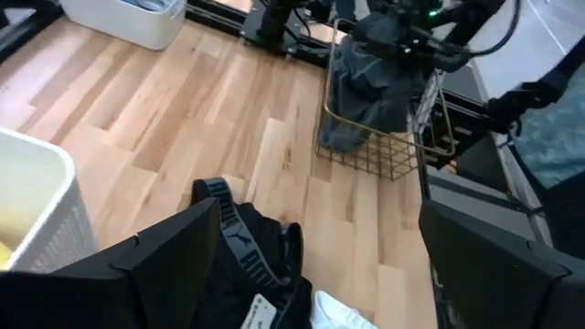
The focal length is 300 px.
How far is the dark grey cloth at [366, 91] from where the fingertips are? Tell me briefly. It measures 39.8 centimeters.
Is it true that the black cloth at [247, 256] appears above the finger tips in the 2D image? No.
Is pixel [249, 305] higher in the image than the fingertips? No.
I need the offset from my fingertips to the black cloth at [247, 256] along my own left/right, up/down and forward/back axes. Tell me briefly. 6.8 centimeters left, 16.7 centimeters down and 20.1 centimeters forward, gripper frame.
